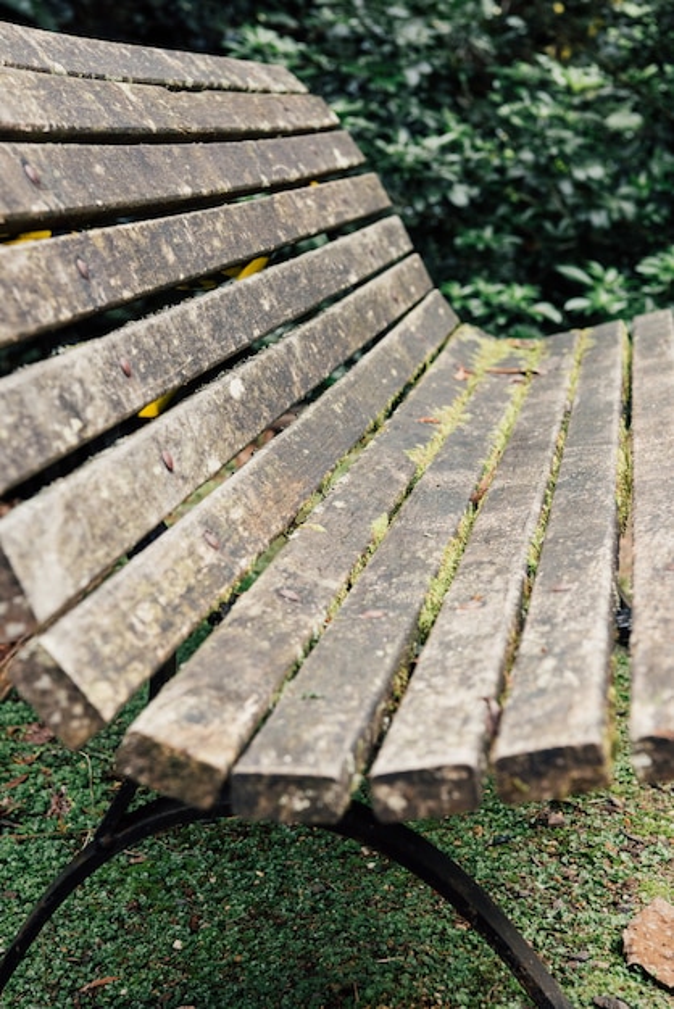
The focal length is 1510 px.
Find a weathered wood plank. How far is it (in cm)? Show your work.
Location: (476, 626)
Endpoints: (413, 814), (568, 336)
Size in pixels = √((568 - 413)² + (814 - 336)²) = 503 px
Actual size ≈ 46.0 cm
Depth = focal length · actual size / size in pixels = 1510 · 46.0 / 503 = 138.1 cm
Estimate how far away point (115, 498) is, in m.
1.382
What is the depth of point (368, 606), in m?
1.483
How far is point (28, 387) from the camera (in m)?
1.316
